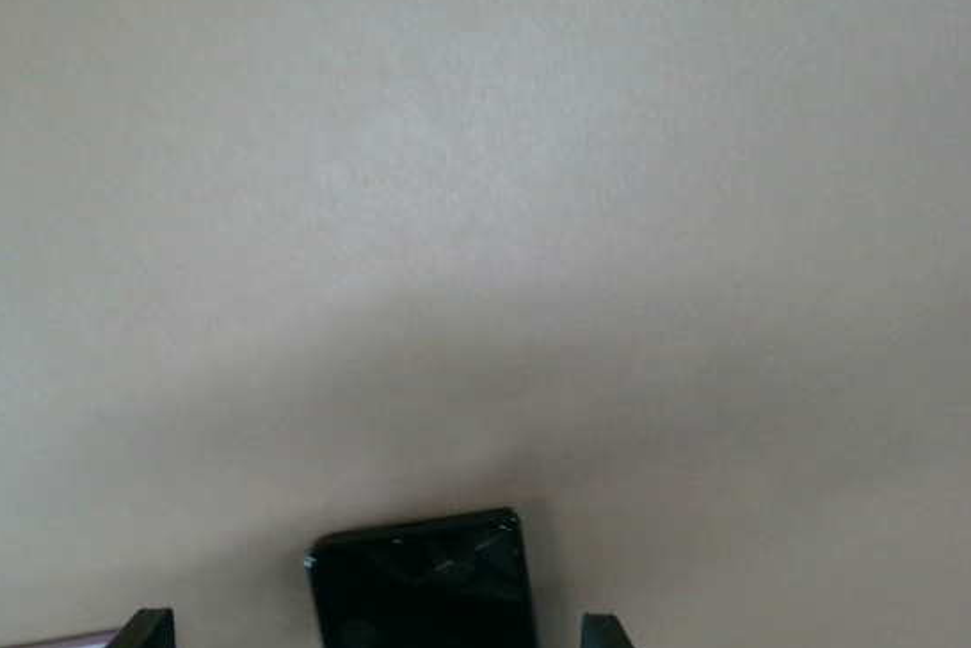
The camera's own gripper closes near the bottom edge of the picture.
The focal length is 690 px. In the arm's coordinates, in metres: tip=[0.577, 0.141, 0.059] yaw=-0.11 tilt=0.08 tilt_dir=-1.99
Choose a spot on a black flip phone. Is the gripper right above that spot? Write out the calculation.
Black flip phone: pixel (424, 604)
Where the gripper would land: (396, 527)
Offset right in the image ≈ 0.009 m
Offset up in the image ≈ -0.024 m
Image right, in the arm's axes = (cos(yaw), sin(yaw)) = (cos(-0.11), sin(-0.11)) = (0.994, -0.110)
Image up, in the arm's axes = (-sin(yaw), cos(yaw)) = (0.110, 0.994)
Move = offset right × image right + offset up × image up = 0.009 × (0.994, -0.110) + (-0.024) × (0.110, 0.994) = (0.006, -0.025) m
New position = tip + move = (0.577, 0.141) + (0.006, -0.025) = (0.583, 0.116) m
Distance to move = √(0.006² + (-0.025)²) = 0.026 m
Lined up (within 0.02 m)? 0.026 ≥ 0.02, so no
